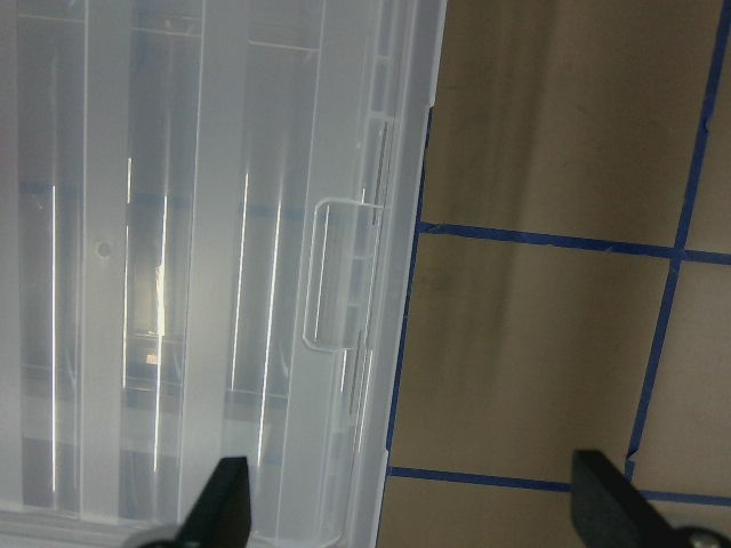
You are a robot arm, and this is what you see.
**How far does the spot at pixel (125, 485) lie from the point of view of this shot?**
From where the picture was taken, the spot at pixel (125, 485) is about 18.6 inches away.

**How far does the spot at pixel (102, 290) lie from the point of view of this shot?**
From where the picture was taken, the spot at pixel (102, 290) is about 17.6 inches away.

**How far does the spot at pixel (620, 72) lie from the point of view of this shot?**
From where the picture was taken, the spot at pixel (620, 72) is about 17.4 inches away.

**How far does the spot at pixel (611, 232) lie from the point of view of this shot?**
From where the picture was taken, the spot at pixel (611, 232) is about 18.4 inches away.

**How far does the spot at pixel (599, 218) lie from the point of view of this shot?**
From where the picture was taken, the spot at pixel (599, 218) is about 18.3 inches away.

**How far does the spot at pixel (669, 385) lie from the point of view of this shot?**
From where the picture was taken, the spot at pixel (669, 385) is about 19.5 inches away.

